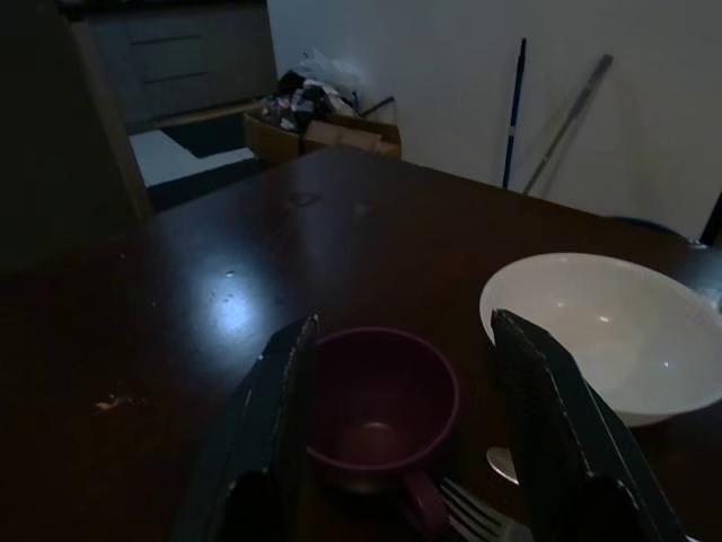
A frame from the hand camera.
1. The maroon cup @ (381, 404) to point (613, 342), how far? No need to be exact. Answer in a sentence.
That's roughly 19 cm.
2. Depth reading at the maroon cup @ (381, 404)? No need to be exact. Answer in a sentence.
The maroon cup @ (381, 404) sits about 29 cm away.
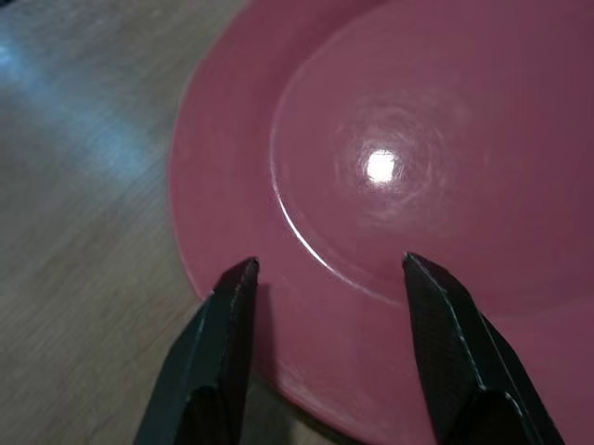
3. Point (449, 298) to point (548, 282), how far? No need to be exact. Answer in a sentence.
That's roughly 4 cm.
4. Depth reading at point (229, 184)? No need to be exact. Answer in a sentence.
Point (229, 184) sits about 14 cm away.
